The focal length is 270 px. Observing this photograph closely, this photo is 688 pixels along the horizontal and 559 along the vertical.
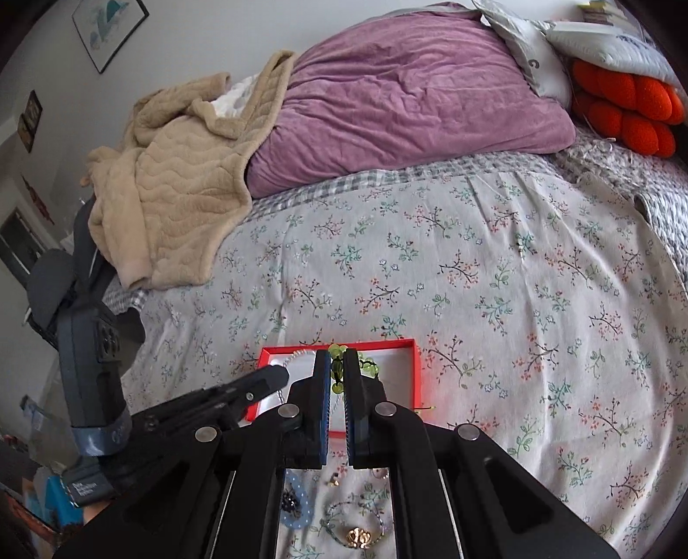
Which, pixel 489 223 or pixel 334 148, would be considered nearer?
pixel 489 223

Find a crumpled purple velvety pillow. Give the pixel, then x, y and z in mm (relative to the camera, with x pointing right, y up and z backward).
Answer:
(411,95), at (148, 397, -467)

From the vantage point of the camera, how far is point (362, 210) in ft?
1.420

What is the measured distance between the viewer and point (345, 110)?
0.518 metres

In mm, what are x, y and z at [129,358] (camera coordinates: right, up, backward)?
(-661, -237, -604)

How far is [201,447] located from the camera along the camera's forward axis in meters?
0.057

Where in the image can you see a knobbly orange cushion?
(625, 103)

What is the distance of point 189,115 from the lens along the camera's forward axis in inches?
28.88

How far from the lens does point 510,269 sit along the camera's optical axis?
0.296 metres

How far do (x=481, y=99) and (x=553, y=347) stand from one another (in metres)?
0.498

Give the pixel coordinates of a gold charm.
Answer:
(359,536)

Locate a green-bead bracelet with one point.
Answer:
(335, 355)

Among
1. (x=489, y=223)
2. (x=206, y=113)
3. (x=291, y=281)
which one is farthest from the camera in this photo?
(x=206, y=113)

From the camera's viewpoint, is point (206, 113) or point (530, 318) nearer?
point (530, 318)

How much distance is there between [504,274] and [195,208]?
68.9 centimetres

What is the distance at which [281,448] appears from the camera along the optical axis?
2.52 inches

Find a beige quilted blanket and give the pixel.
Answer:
(172, 182)

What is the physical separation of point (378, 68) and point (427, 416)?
2.277 ft

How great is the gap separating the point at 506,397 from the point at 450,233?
22.6 centimetres

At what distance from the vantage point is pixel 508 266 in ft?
0.976

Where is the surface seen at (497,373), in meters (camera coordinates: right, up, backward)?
(0.163, -0.097, -0.238)

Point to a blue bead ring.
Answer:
(294, 505)

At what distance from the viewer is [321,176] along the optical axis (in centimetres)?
58.0
